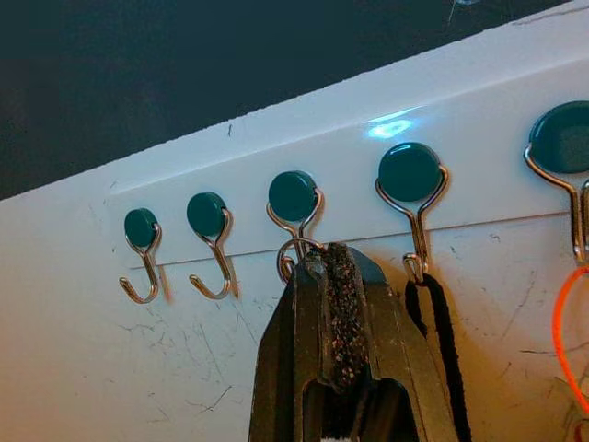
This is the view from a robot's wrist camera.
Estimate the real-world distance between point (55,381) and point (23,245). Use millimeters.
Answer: 96 mm
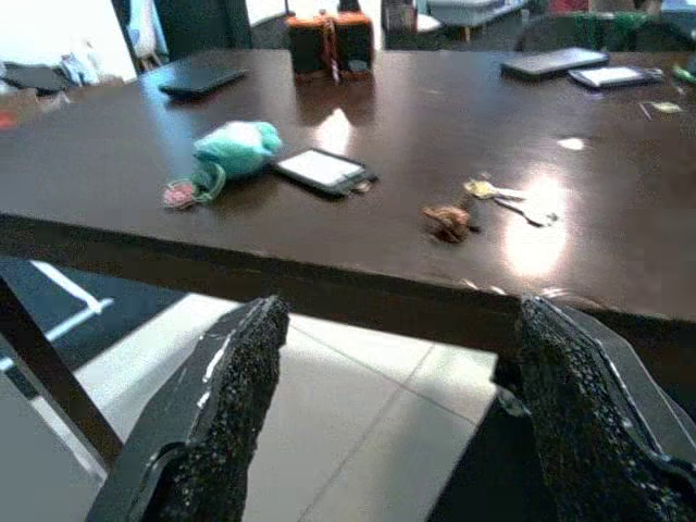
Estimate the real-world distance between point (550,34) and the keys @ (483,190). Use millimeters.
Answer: 855 mm
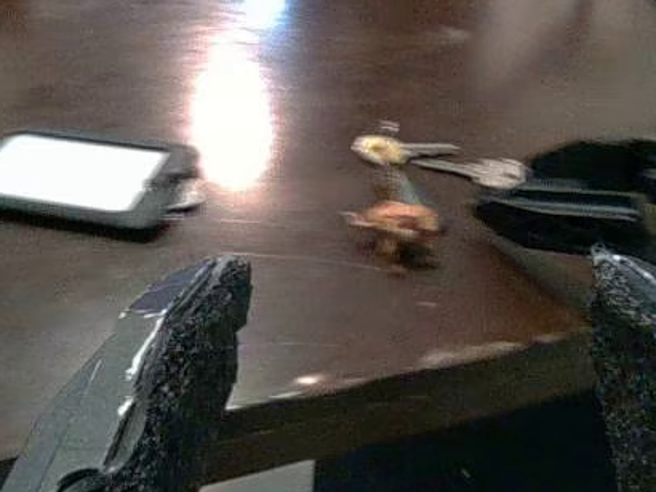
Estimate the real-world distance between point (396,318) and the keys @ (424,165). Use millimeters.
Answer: 110 mm
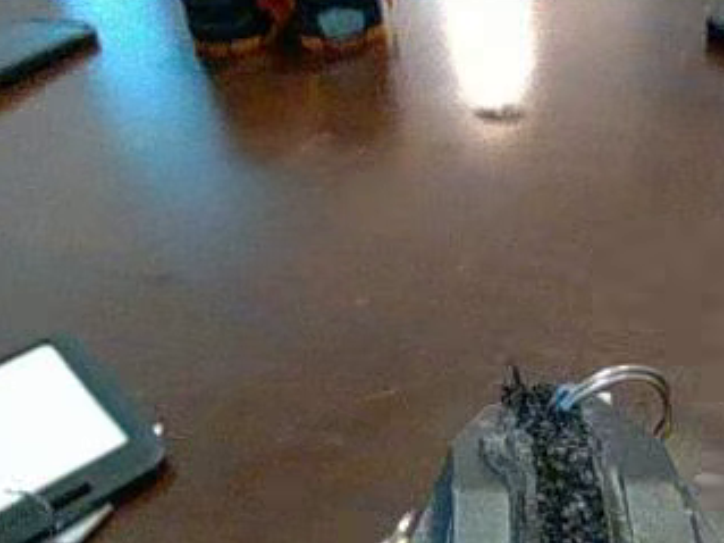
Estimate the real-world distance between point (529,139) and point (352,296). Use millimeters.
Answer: 146 mm
